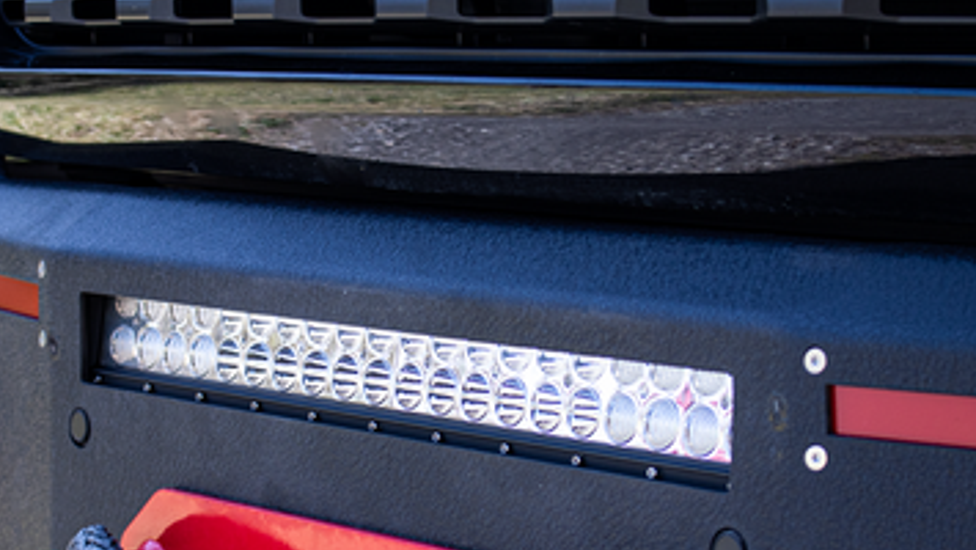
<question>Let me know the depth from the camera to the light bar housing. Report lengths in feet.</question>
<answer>It's about 5.6 ft away.</answer>
